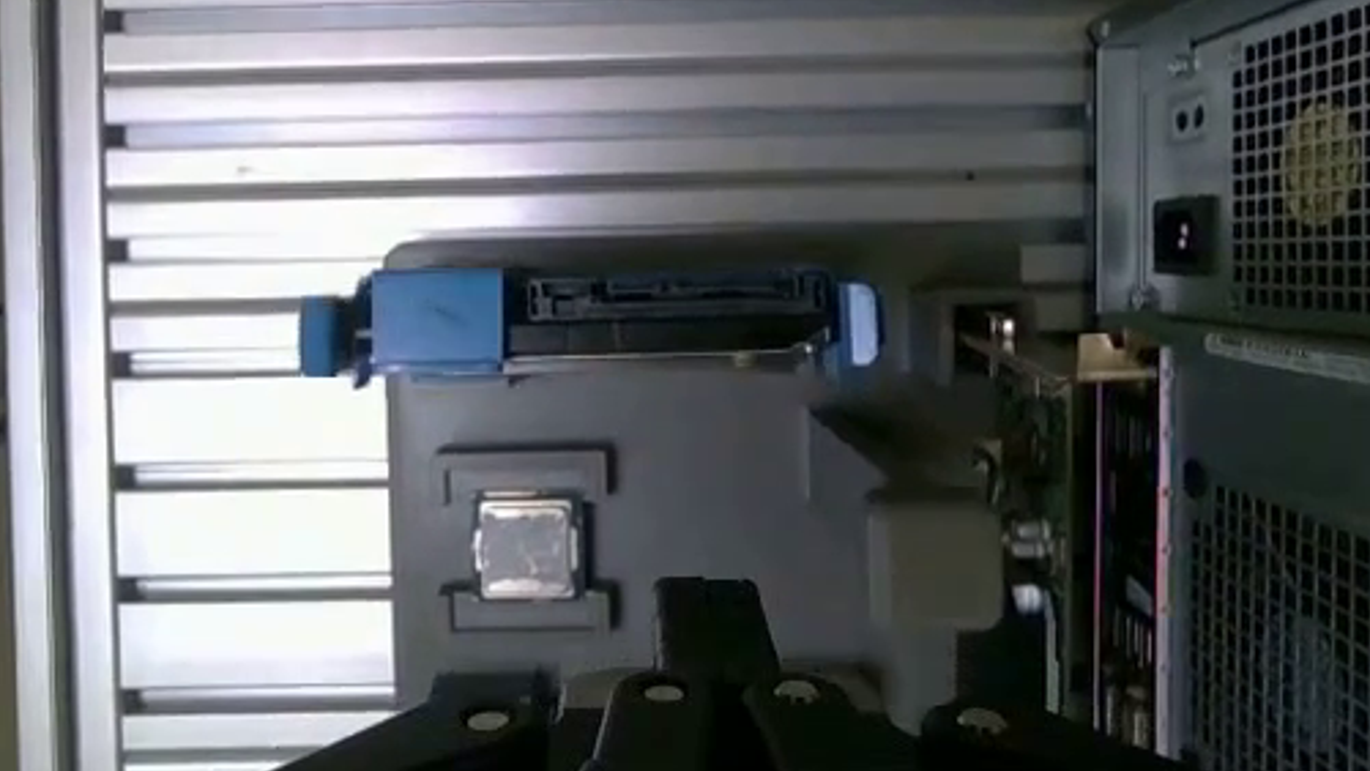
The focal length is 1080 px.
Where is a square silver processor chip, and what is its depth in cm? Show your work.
Position in the image: (529, 534)
Edge pixels: (474, 548), (578, 548)
Span in the image = 578 - 474 = 104 px
True span ≈ 3.4 cm
Depth = focal length * true span / span in the image = 1080 * 3.4 / 104 = 35.3 cm
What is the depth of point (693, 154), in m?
0.37
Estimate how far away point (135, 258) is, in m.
0.37
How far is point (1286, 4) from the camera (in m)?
0.28
